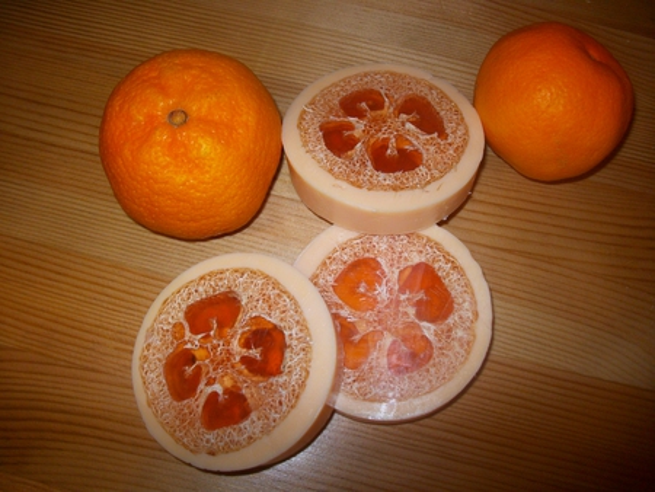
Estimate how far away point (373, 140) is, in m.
0.280
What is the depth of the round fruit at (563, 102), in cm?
27.4
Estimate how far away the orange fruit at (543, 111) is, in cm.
27.4
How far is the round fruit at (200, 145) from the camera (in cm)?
26.8
